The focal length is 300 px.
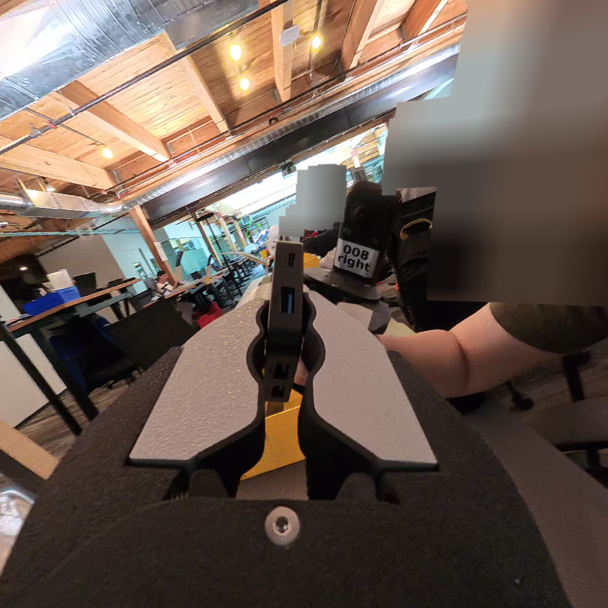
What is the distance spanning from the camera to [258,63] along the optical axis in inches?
183.26

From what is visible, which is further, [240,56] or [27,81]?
[240,56]

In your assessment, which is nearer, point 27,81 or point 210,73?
point 27,81

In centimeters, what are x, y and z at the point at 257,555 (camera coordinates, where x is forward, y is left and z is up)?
(4.4, 0.7, -3.9)

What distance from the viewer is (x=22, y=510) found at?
0.963 ft

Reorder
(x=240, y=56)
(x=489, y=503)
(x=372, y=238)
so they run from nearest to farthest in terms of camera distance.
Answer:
1. (x=489, y=503)
2. (x=372, y=238)
3. (x=240, y=56)

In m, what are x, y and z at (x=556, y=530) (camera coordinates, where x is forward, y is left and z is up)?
(0.278, -0.231, -0.210)

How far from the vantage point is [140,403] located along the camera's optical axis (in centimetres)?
7.1

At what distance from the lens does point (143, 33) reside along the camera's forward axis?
6.615ft

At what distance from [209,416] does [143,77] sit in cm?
381.1

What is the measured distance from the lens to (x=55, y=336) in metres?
2.58

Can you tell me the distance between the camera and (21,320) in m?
2.01

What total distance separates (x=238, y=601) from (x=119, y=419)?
0.05 meters

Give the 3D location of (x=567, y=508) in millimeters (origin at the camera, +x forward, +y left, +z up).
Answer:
(292, -252, -199)

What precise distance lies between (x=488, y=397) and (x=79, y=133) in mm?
5765

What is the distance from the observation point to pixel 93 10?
5.859 feet

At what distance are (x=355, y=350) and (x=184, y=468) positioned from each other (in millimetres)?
58

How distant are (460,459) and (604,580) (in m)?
0.32

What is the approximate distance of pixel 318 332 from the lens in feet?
0.33

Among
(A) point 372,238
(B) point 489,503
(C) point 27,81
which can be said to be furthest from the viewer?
(C) point 27,81

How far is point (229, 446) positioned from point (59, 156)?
625.9 cm

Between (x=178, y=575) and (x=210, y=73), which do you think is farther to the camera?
(x=210, y=73)

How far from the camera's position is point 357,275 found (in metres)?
0.29
